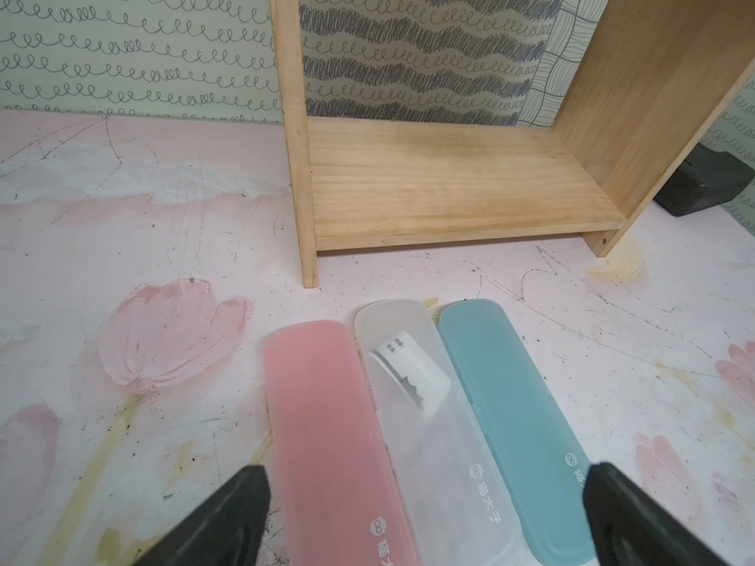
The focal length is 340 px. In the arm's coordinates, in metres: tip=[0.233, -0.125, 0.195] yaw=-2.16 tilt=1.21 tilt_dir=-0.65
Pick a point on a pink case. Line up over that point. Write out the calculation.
Pink case: at (334, 483)
Spot straight below the gripper: (383, 556)
Gap right in the image ≈ -0.037 m
Gap up in the image ≈ 0.039 m
Image right, in the arm's axes = (cos(yaw), sin(yaw)) = (cos(-2.16), sin(-2.16)) = (-0.556, -0.831)
Image up, in the arm's axes = (-sin(yaw), cos(yaw)) = (0.831, -0.556)
Move = gap right × image right + gap up × image up = -0.037 × (-0.556, -0.831) + 0.039 × (0.831, -0.556) = (0.053, 0.009) m
New position = tip + move = (0.233, -0.125) + (0.053, 0.009) = (0.286, -0.116) m
Length of the move = √(0.053² + 0.009²) = 0.054 m
Lined up already (within 0.02 m)? 0.054 ≥ 0.02, so no
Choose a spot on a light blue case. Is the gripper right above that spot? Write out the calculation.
Light blue case: at (534, 445)
Spot straight below the gripper: (383, 556)
Gap right in the image ≈ 0.117 m
Gap up in the image ≈ 0.071 m
Image right, in the arm's axes = (cos(yaw), sin(yaw)) = (cos(-2.16), sin(-2.16)) = (-0.556, -0.831)
Image up, in the arm's axes = (-sin(yaw), cos(yaw)) = (0.831, -0.556)
Move = gap right × image right + gap up × image up = 0.117 × (-0.556, -0.831) + 0.071 × (0.831, -0.556) = (-0.006, -0.137) m
New position = tip + move = (0.233, -0.125) + (-0.006, -0.137) = (0.227, -0.262) m
Length of the move = √((-0.006)² + (-0.137)²) = 0.137 m
Lined up (within 0.02 m)? 0.137 ≥ 0.02, so no
